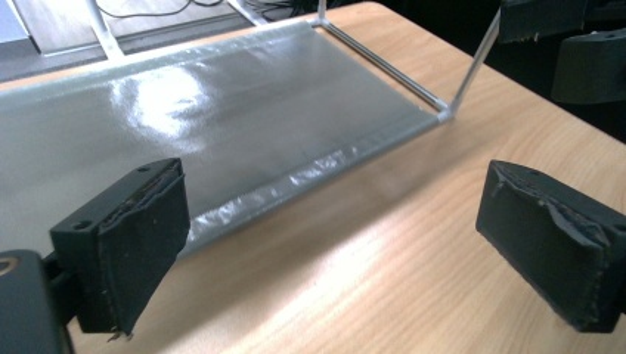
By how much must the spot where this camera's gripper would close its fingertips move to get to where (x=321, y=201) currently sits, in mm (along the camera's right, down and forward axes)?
(-3, 20, 179)

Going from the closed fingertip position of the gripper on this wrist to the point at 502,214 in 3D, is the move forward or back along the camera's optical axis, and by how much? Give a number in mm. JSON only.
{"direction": "back", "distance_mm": 28}

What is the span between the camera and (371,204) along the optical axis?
0.967 feet

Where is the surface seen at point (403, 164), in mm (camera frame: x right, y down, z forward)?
(94, -13, 332)

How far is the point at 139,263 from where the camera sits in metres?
0.070

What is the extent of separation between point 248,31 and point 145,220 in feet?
1.500

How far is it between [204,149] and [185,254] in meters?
0.112

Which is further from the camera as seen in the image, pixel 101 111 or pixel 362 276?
pixel 101 111

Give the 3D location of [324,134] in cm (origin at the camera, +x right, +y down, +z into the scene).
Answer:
(1.2, -4.5, 34.5)

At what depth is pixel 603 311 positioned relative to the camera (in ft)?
0.200

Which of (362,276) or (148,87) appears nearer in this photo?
(362,276)

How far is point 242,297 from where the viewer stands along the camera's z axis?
0.229 meters

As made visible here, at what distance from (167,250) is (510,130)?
0.420 meters

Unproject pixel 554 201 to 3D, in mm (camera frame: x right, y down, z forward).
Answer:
(53, 5, 70)

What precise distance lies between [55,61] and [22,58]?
128mm

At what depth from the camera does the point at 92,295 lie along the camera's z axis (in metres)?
0.060

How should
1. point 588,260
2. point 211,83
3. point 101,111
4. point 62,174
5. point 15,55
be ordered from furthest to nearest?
point 15,55 → point 211,83 → point 101,111 → point 62,174 → point 588,260

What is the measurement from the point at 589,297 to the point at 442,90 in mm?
409

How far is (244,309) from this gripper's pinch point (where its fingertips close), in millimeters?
156

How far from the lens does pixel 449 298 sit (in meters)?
0.246

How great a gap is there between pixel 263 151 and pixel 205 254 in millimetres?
118

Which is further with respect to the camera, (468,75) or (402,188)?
(468,75)

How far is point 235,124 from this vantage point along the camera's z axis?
0.340 meters

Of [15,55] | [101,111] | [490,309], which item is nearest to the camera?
[490,309]

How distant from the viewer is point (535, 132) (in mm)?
392

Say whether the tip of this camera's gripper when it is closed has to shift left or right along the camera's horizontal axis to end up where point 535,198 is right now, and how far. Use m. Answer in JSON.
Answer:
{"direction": "right", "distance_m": 0.041}

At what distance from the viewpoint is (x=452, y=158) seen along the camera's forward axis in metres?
0.345
